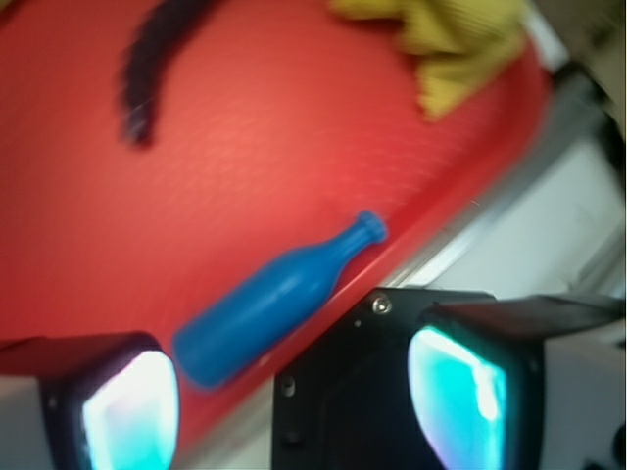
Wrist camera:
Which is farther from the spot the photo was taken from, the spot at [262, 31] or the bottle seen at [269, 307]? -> the spot at [262, 31]
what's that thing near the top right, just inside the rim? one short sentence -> It's a crumpled yellow piece of what looks like cloth.
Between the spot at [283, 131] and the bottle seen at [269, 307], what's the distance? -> 9.1 cm
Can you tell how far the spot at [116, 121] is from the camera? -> 16.2 cm
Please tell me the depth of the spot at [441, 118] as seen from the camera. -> 17.5 cm
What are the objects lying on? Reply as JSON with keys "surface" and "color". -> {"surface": "tray with a raised edge", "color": "red"}
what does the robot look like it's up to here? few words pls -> Probably reaching to pick something up
